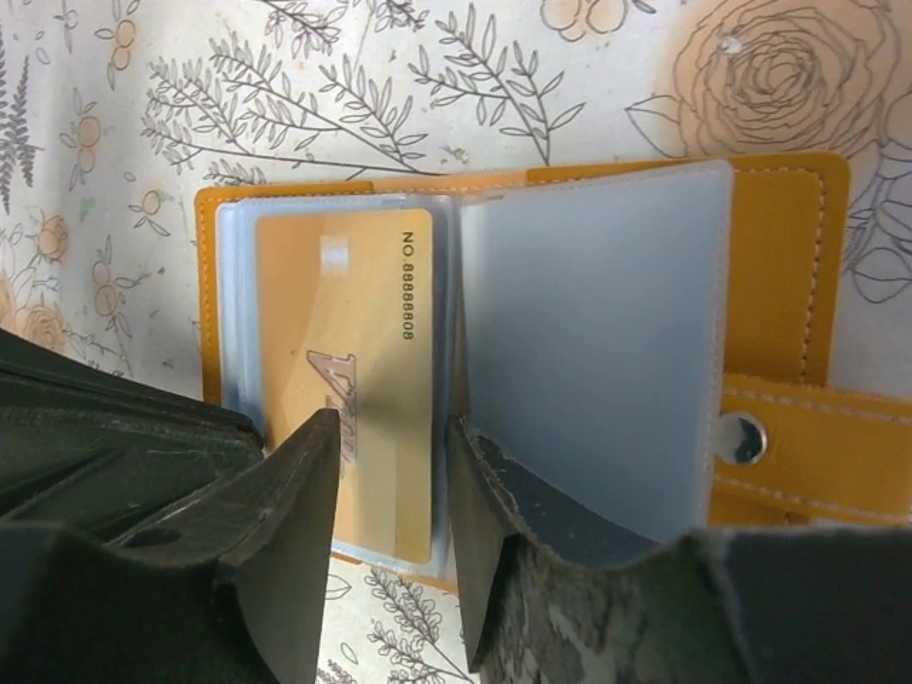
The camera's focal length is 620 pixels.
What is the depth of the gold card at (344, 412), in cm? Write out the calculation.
True size ≈ 8.4 cm
Opposite edges: (344, 213), (344, 540)
Size in the image = 540 - 213 = 327 px
Depth = focal length * true size / size in the image = 620 * 8.4 / 327 = 15.9 cm
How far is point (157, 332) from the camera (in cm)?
20.9
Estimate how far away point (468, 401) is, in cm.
14.2
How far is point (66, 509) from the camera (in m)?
0.16
